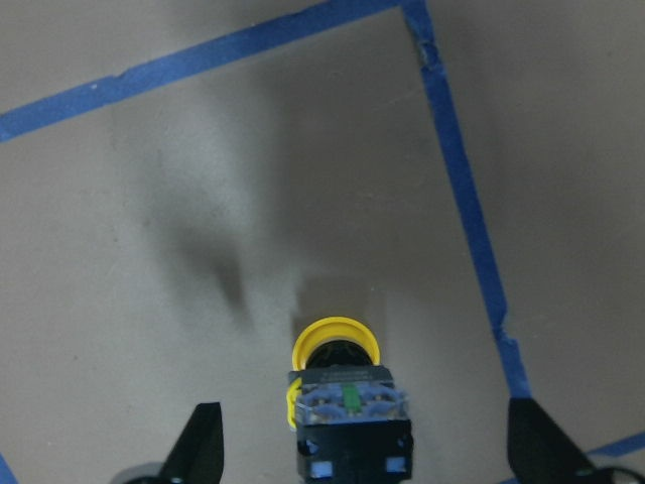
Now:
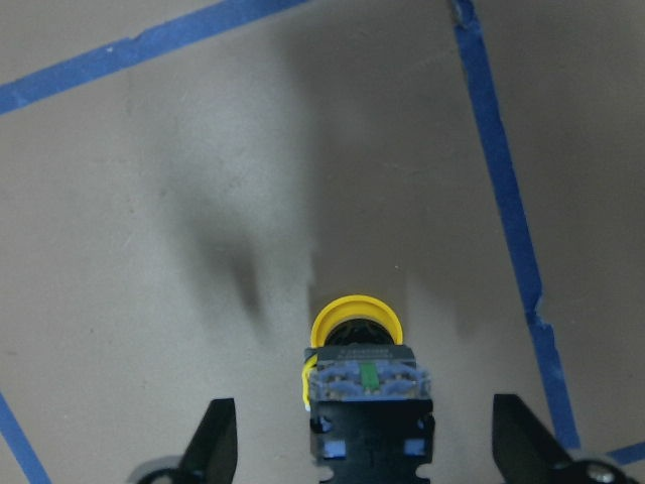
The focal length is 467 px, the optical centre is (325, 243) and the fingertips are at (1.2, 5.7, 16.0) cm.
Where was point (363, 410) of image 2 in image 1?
[347, 432]
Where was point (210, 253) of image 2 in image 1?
[193, 279]
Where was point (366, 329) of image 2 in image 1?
[346, 350]
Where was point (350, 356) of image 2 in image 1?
[332, 379]
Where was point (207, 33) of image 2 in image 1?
[189, 72]
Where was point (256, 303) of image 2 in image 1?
[239, 326]
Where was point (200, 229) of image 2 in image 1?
[183, 256]
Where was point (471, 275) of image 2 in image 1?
[441, 295]
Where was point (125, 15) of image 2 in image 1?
[109, 54]
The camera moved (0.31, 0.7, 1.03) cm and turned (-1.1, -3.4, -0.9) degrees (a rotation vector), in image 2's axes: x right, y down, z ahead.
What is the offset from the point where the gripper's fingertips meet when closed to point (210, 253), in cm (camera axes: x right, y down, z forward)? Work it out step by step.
Match in image 1: (193, 279)
Lens distortion: small
Corrected for the turn = (193, 279) rotated by (1.1, 3.4, 0.9) degrees = (222, 268)
Disparity in y = 268 - 253 = 15 px
Pixels from centre = 268 - 243 = 25 px
Depth = (focal length * move down - pixels from centre * move ahead) / disparity = (467 * 0.7 - 25 * 1.03) / 15 = (326.9 - 25.75) / 15 = 301.15 / 15 = 20.1 cm
Right of the camera = (x - centre x) * depth / focal length = (210 - 325) * 20.1 / 467 = -4.9 cm
Down from the camera = (y - centre y) * depth / focal length = (253 - 243) * 20.1 / 467 = 0.4 cm
Offset = (right, down, depth) - fingertips = (-4.9, 0.4, 20.1) - (1.2, 5.7, 16.0) = (-6.1, -5.3, 4.1) cm
If I closed now, would that point be between the fingertips? no
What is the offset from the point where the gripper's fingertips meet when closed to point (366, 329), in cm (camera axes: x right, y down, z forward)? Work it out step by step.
Match in image 1: (346, 350)
Lens distortion: small
Corrected for the turn = (346, 350) rotated by (1.1, 3.4, 0.9) degrees = (372, 342)
Disparity in y = 342 - 329 = 13 px
Pixels from centre = 342 - 243 = 99 px
Depth = (focal length * move down - pixels from centre * move ahead) / disparity = (467 * 0.7 - 99 * 1.03) / 13 = (326.9 - 101.97) / 13 = 224.93 / 13 = 17.3 cm
Right of the camera = (x - centre x) * depth / focal length = (366 - 325) * 17.3 / 467 = 1.5 cm
Down from the camera = (y - centre y) * depth / focal length = (329 - 243) * 17.3 / 467 = 3.2 cm
Offset = (right, down, depth) - fingertips = (1.5, 3.2, 17.3) - (1.2, 5.7, 16.0) = (0.3, -2.5, 1.3) cm
If I closed now, would that point be between the fingertips? no
